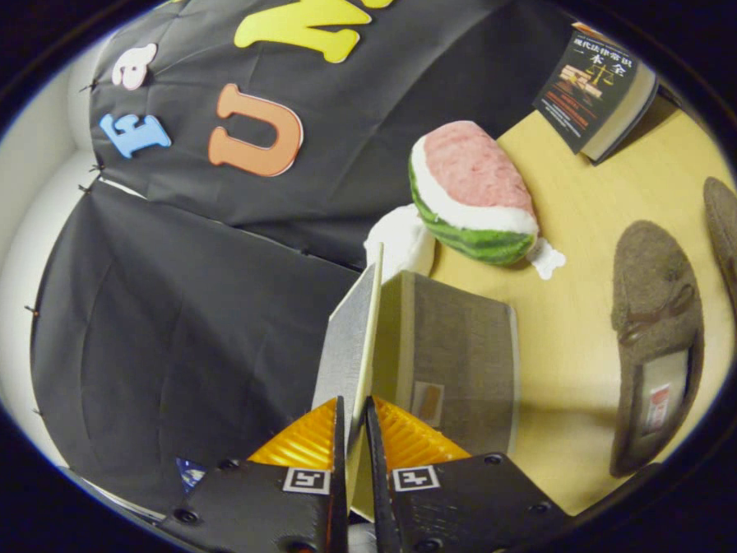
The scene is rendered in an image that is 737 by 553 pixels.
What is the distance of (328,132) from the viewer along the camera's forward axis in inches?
22.17

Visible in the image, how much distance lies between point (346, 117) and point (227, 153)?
1.333 feet

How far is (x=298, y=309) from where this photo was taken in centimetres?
94.6

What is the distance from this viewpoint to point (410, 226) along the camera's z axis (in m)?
0.431

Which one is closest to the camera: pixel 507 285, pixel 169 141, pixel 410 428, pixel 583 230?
pixel 410 428

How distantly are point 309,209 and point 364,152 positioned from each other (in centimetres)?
30.4

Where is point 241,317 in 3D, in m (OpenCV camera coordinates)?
(-0.460, 0.169, 0.874)

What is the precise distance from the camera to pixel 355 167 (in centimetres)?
65.3

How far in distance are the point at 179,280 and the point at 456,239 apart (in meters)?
0.974

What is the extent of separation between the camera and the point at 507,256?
266mm

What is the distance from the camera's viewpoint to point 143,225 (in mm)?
799

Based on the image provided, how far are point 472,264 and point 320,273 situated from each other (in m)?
0.701

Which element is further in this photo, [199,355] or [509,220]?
[199,355]

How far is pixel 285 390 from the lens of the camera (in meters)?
0.857

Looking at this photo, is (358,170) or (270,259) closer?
(358,170)

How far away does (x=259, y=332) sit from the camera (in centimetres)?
88.3

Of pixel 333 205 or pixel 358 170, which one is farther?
pixel 333 205

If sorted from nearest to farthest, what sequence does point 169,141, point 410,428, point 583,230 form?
point 410,428, point 583,230, point 169,141

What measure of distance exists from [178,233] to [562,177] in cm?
119.2

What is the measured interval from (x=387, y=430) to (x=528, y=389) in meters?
0.206

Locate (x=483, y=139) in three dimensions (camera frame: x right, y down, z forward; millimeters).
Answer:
(168, -227, 307)

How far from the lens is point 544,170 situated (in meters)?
0.299

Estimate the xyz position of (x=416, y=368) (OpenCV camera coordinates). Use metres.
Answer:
(0.036, 0.077, 0.182)
